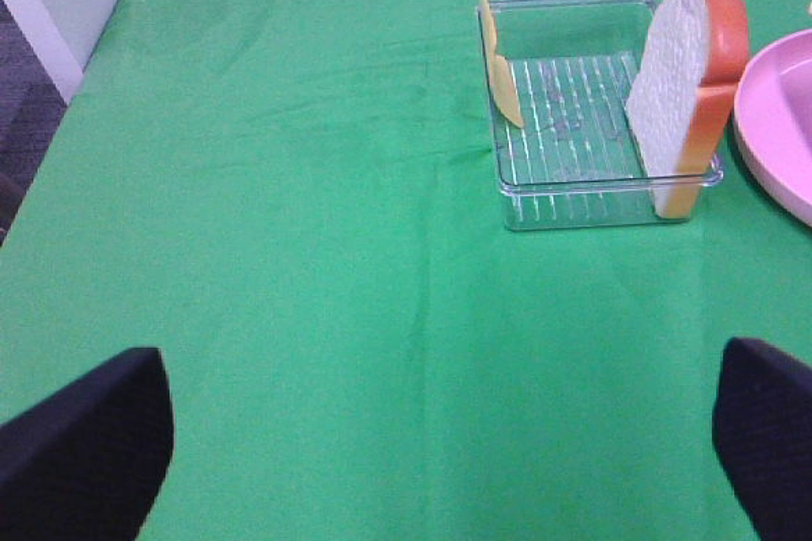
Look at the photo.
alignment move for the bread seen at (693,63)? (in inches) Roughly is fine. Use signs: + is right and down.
(5, -1)
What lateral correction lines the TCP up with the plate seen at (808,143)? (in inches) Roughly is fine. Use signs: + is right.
10
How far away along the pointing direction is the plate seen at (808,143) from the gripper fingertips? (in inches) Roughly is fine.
14
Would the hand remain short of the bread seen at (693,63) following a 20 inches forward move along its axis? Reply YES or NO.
NO
